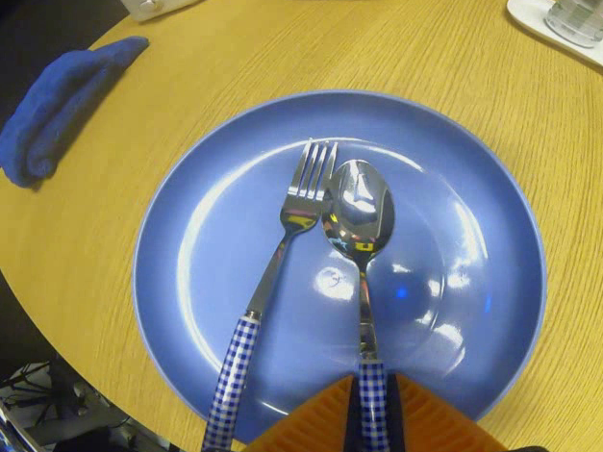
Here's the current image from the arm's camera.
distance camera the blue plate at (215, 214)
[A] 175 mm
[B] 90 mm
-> A
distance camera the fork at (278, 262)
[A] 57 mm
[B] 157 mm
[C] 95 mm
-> B
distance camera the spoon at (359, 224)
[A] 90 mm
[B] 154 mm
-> B
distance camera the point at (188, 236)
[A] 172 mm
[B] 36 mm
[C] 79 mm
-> A
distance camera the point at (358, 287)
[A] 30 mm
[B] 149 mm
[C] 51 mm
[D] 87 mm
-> B
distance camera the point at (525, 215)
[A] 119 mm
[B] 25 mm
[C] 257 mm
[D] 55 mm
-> A
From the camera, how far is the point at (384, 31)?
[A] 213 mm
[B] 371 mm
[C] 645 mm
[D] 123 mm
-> A
